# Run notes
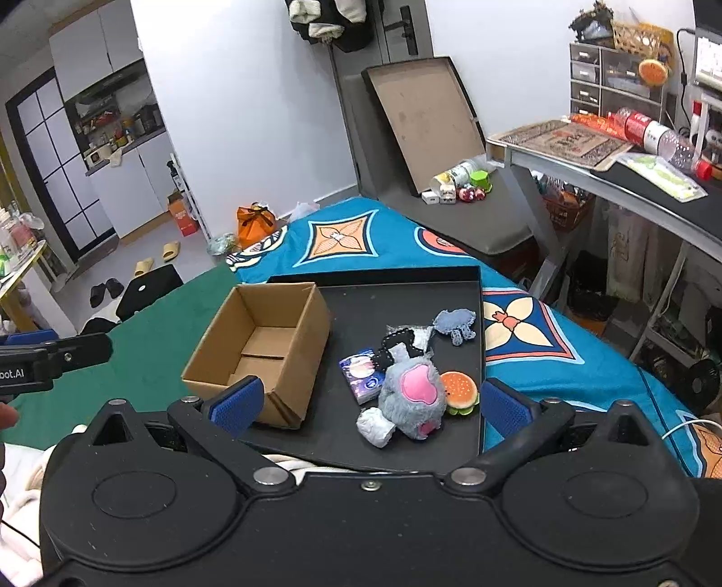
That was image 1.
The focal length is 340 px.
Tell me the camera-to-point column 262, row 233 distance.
around 148 cm
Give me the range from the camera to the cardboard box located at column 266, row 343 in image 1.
around 52 cm
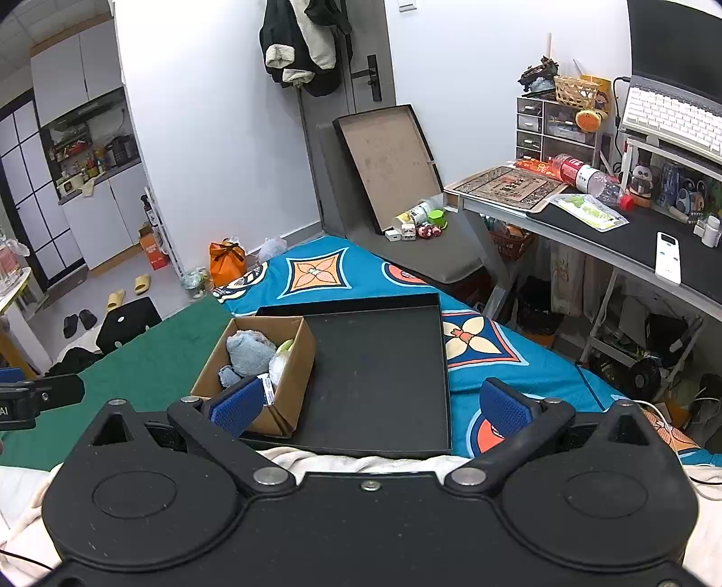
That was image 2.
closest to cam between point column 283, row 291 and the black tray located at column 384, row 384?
the black tray located at column 384, row 384
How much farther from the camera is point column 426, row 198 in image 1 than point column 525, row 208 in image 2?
34 cm
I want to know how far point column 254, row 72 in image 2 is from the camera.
around 134 cm
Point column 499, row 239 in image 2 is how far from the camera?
around 78 cm
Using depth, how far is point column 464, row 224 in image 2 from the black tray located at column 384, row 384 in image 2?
around 36 cm
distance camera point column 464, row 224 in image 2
around 66 cm
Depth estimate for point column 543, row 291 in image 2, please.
around 94 cm
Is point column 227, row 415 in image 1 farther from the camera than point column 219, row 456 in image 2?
yes
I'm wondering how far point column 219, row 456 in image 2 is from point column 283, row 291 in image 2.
around 77 cm
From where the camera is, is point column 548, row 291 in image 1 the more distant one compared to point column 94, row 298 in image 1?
no
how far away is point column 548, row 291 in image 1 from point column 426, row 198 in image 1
around 40 cm
